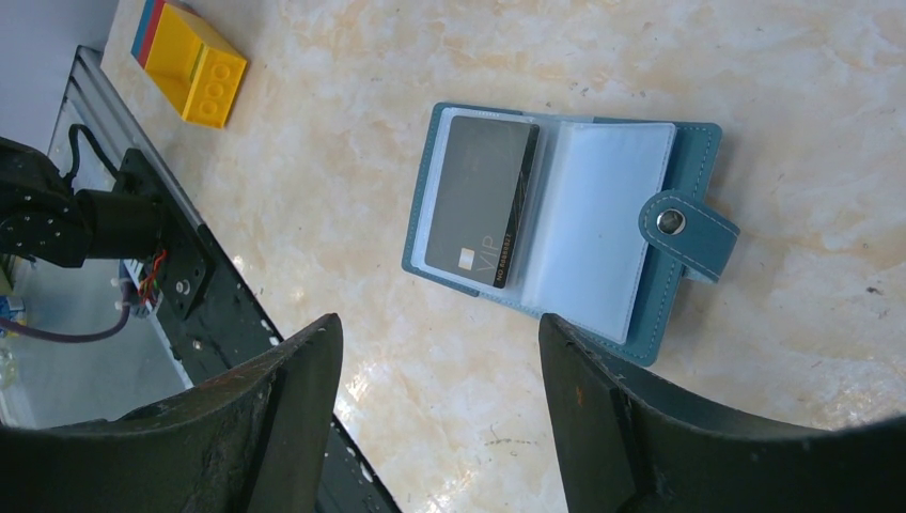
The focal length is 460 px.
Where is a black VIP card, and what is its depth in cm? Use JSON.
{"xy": [488, 155], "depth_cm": 24.5}
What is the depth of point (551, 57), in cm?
24.0
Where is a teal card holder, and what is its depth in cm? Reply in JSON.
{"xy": [687, 232], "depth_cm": 16.7}
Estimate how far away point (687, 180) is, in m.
0.186
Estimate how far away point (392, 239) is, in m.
0.299
